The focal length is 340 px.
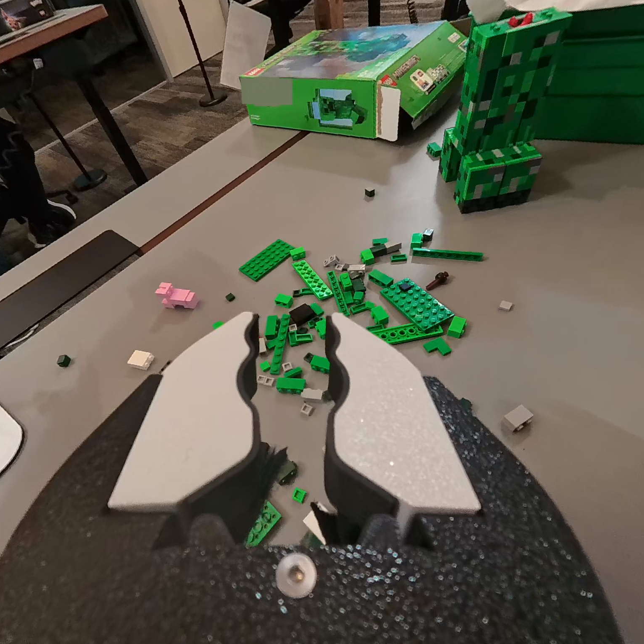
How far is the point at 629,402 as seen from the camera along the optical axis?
0.809ft

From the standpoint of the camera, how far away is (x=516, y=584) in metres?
0.053

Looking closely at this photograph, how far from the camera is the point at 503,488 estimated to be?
6.8cm

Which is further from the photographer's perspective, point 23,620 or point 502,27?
point 502,27

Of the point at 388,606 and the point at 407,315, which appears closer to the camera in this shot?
the point at 388,606

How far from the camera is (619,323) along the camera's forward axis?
287 millimetres

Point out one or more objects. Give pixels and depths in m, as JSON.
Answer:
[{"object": "scattered green bricks", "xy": [412, 304], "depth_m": 0.316}, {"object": "grey worktop", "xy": [565, 331], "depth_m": 0.288}, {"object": "open green set box", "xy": [334, 82], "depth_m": 0.507}, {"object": "pink brick pig", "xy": [175, 296], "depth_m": 0.355}]

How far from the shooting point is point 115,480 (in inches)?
2.41

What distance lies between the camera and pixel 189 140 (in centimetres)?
249.0

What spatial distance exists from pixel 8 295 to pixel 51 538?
0.543m

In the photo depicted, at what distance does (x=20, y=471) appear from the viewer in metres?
0.264

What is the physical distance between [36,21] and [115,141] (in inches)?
19.28

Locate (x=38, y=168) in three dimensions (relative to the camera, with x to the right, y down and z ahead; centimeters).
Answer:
(-233.6, -125.9, 264.0)

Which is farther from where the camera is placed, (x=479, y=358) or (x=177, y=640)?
(x=479, y=358)

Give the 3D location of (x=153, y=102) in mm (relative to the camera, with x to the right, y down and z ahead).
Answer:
(-1626, -2085, 3199)

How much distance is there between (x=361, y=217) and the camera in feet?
1.380

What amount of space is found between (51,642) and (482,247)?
15.50 inches

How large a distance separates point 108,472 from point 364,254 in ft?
1.088
